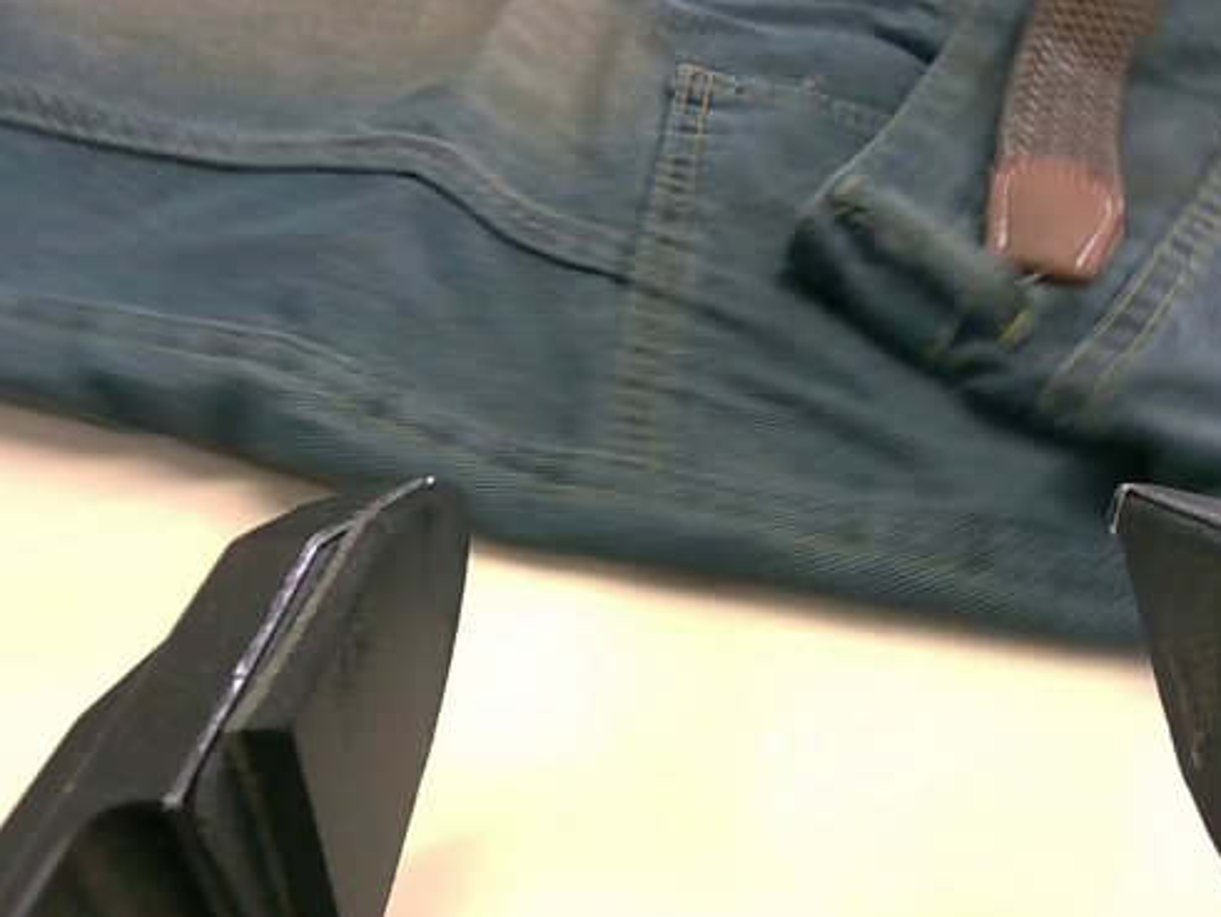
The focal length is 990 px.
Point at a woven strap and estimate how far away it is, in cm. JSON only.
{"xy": [1055, 213], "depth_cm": 22.9}
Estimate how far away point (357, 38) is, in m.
0.23
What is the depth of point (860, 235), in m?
0.21
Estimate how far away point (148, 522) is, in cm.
15.1
